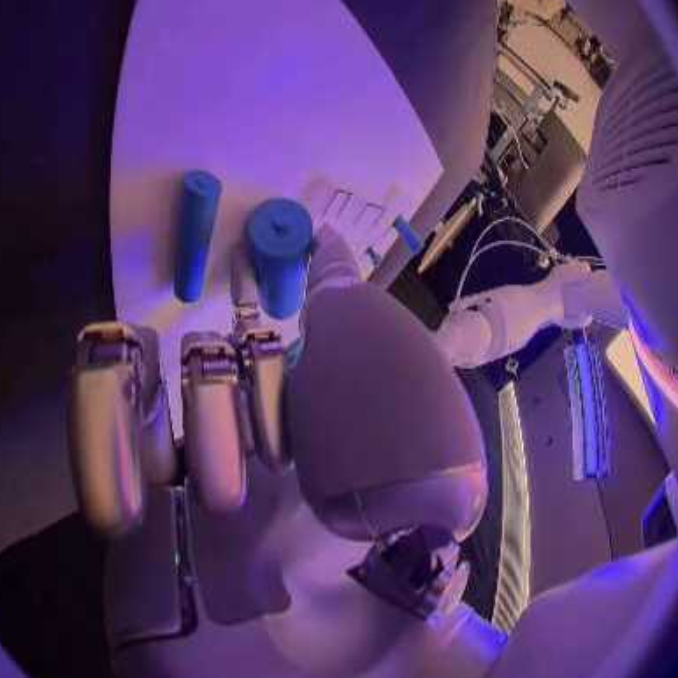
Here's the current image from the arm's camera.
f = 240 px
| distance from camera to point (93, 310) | 7 cm |
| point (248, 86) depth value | 6 cm |
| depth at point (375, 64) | 9 cm |
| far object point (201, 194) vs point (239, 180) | point (239, 180) |
